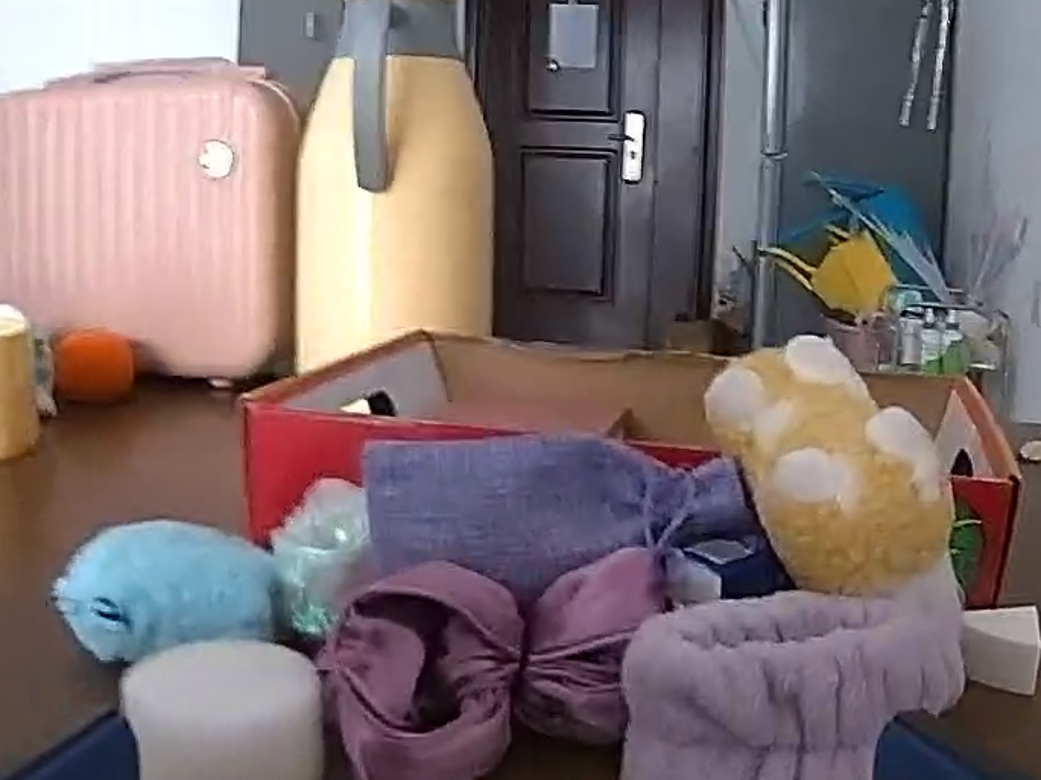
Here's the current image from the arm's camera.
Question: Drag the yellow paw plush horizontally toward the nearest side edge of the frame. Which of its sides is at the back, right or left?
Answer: left

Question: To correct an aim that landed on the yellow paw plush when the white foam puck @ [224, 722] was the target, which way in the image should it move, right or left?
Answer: left

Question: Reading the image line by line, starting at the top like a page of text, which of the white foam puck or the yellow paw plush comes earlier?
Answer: the yellow paw plush

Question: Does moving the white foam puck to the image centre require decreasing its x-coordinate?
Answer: no

